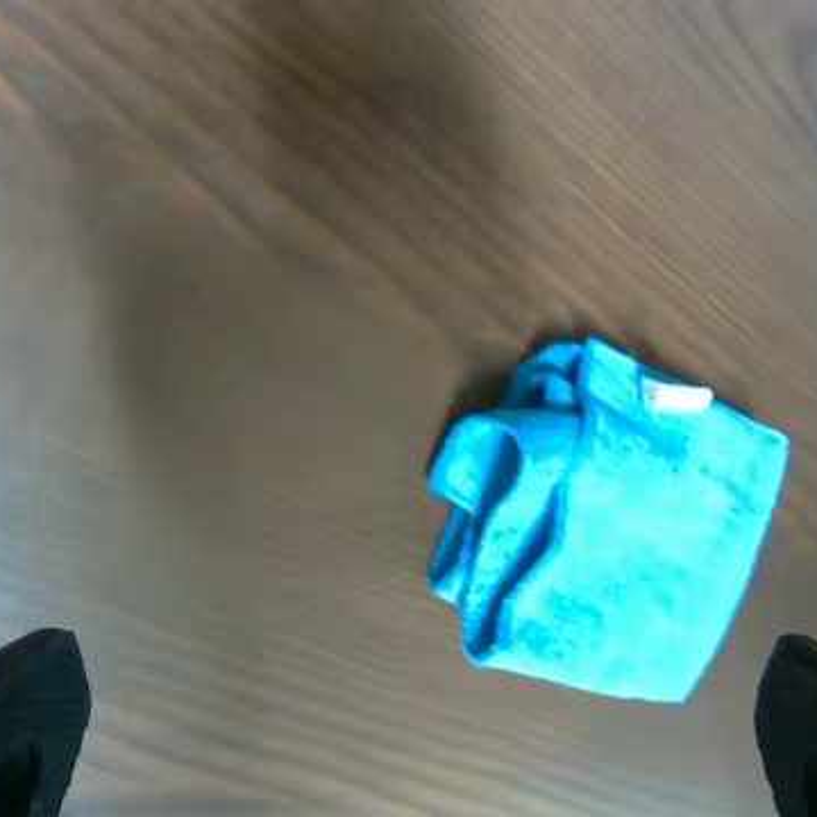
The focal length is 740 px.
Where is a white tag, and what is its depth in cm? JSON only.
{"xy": [668, 398], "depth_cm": 30.7}
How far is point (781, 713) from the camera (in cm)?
9.0
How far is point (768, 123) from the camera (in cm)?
38.4
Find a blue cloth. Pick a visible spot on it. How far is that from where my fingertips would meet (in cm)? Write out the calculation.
Where the fingertips would meet: pixel (407, 670), depth ≈ 9.5 cm
Blue cloth: pixel (607, 491), depth ≈ 28.2 cm
Ahead = object depth − fingertip depth = 28.2 − 9.5 = 18.7 cm
Right of the fingertips ≈ 7.5 cm
Down from the fingertips ≈ -0.2 cm
Straight-line distance = √(ahead² + right² + down²) = √(18.7² + 7.5² + (-0.2)²) = 20.1 cm
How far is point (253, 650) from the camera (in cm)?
26.0
